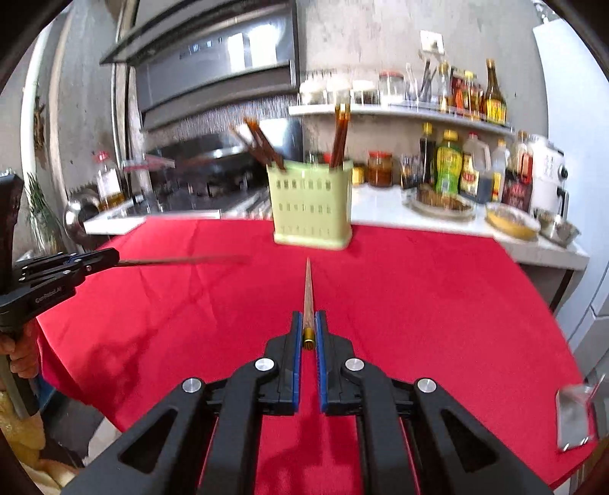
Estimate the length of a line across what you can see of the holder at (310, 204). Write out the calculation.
True span: about 13.9 cm
Edges: (272, 205), (351, 205)
Span in pixels = 351 - 272 = 79 px
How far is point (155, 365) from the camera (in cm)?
19.6
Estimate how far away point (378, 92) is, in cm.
60.5
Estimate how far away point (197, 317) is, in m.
0.27
